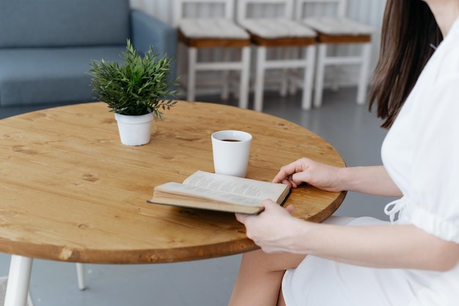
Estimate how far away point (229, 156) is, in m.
1.189
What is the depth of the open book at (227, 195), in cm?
105.8
